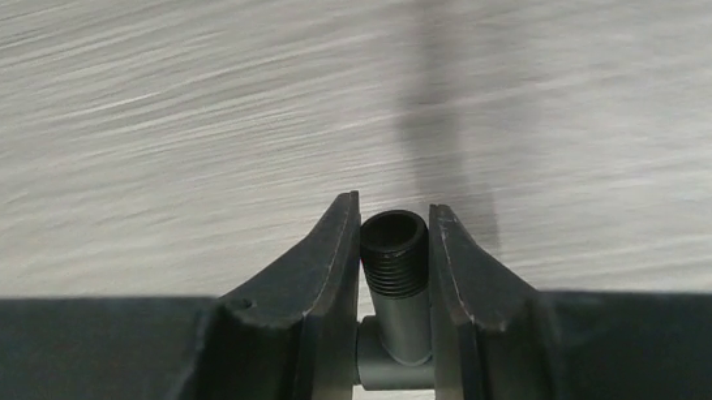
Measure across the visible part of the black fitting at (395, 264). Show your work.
Real size ≈ 2.4 cm
Edges: (395, 210), (395, 299)
Apparent size = 299 - 210 = 89 px
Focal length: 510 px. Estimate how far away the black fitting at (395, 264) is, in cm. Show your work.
Depth = focal length · real size / apparent size = 510 · 2.4 / 89 = 13.8 cm
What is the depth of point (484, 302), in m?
0.074
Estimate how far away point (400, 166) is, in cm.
21.0
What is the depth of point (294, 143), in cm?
21.4
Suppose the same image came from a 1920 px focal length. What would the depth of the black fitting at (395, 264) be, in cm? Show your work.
Depth = focal length · real size / apparent size = 1920 · 2.4 / 89 = 51.8 cm
